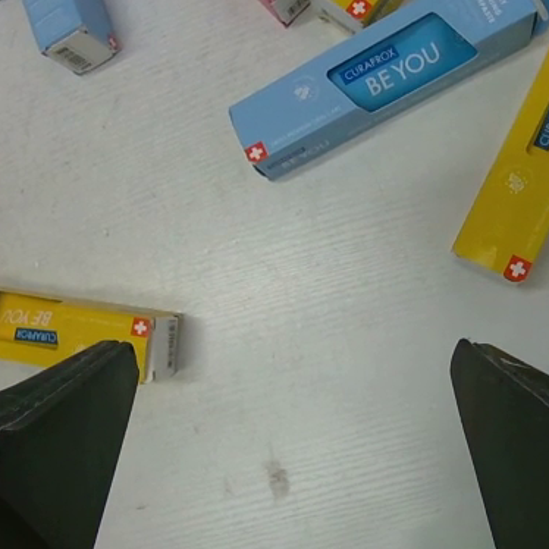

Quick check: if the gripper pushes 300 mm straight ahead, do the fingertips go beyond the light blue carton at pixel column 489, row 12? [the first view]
yes
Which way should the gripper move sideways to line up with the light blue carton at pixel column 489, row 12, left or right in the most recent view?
right
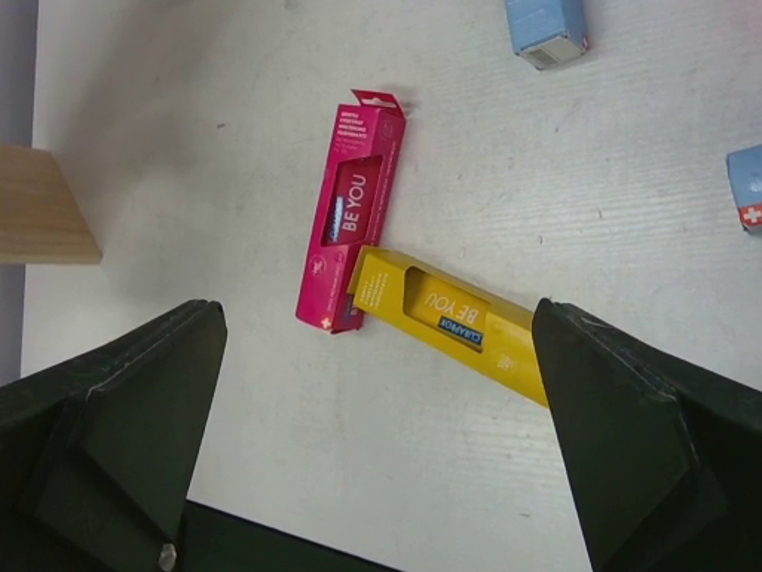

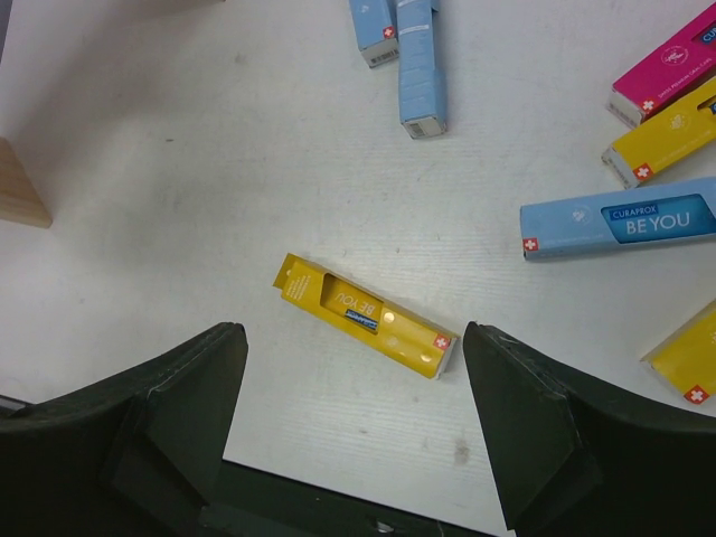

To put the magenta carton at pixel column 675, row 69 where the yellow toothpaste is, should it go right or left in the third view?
left
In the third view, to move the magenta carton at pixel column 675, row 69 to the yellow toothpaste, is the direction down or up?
down
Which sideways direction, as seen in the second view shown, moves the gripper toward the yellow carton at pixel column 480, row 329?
right
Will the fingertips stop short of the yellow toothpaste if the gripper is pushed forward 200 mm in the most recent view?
no
